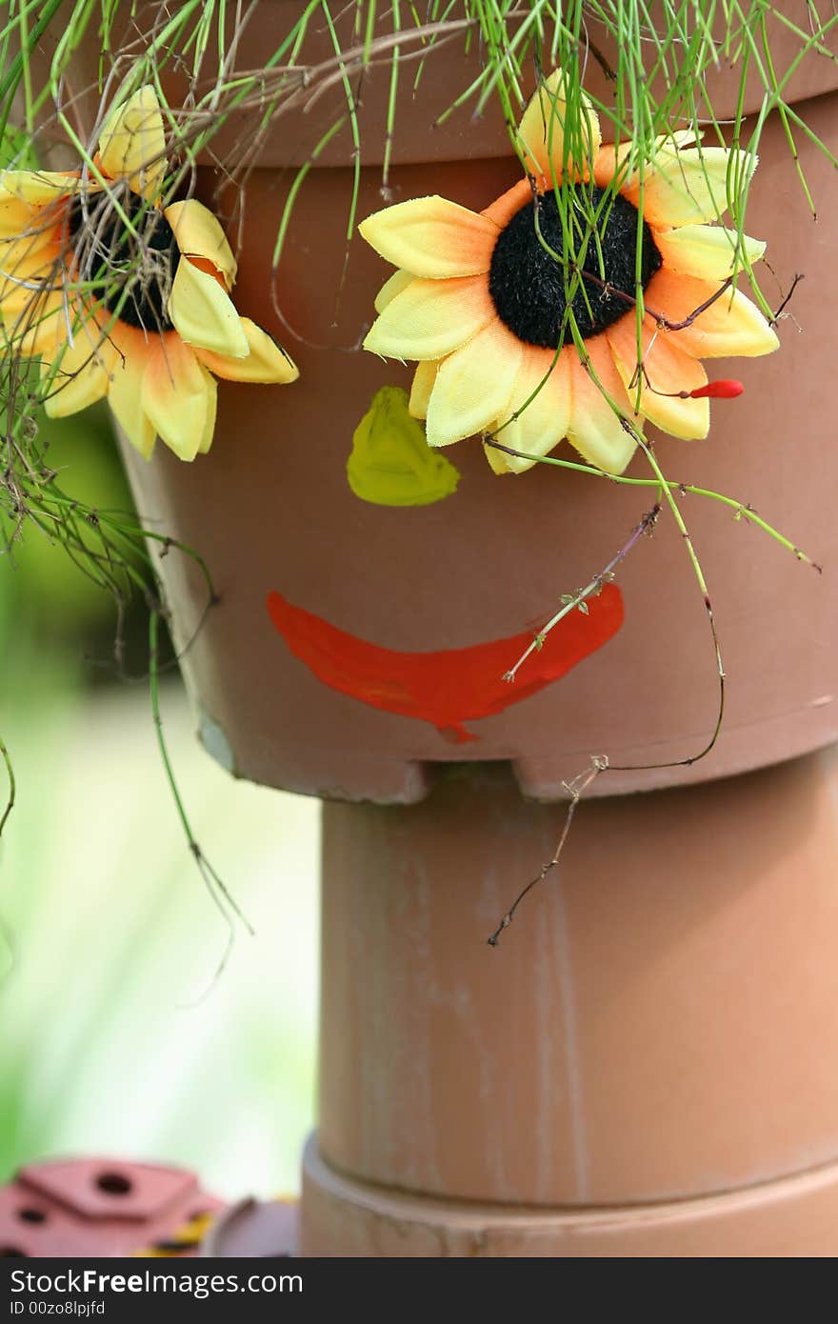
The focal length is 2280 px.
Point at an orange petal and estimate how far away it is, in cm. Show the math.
Position in the image: (599, 411)
Edges: (590, 339), (609, 472)
Size in the image = sqrt((609 - 590)^2 + (472 - 339)^2) = 134 px
Physical size ≈ 3.2 cm
Distance from the camera = focal length * physical size / size in the image = 2280 * 3.2 / 134 = 54.4 cm
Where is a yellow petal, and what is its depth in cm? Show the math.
Position in the image: (714, 321)
Edges: (647, 288), (774, 349)
Size in the image = sqrt((774 - 647)^2 + (349 - 288)^2) = 141 px
Physical size ≈ 3.4 cm
Distance from the camera = focal length * physical size / size in the image = 2280 * 3.4 / 141 = 55.0 cm
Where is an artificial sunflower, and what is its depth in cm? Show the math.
Position in the image: (527, 292)
Edges: (376, 352), (757, 241)
Size in the image = sqrt((757 - 376)^2 + (352 - 241)^2) = 397 px
Physical size ≈ 9.5 cm
Distance from the camera = focal length * physical size / size in the image = 2280 * 9.5 / 397 = 54.6 cm
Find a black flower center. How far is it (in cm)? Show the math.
Position in the image: (551, 278)
Edges: (498, 315), (637, 219)
Size in the image = sqrt((637 - 498)^2 + (315 - 219)^2) = 169 px
Physical size ≈ 4.1 cm
Distance from the camera = focal length * physical size / size in the image = 2280 * 4.1 / 169 = 55.3 cm
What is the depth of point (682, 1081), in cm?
64.9
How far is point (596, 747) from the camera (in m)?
0.599
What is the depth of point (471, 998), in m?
0.665
